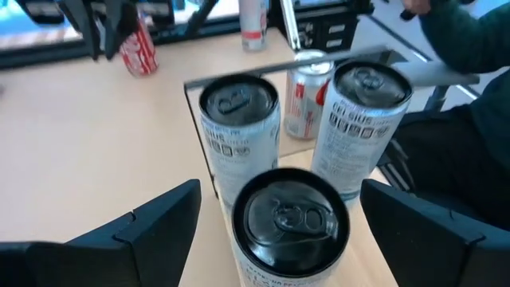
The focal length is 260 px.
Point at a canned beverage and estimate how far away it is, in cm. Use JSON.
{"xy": [369, 92], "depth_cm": 18.1}
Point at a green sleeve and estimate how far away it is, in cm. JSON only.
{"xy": [470, 35], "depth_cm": 57.7}
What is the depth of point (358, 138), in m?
0.192
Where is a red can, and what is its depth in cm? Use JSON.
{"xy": [137, 47], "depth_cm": 51.2}
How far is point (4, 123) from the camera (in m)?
0.461
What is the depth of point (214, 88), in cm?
18.4
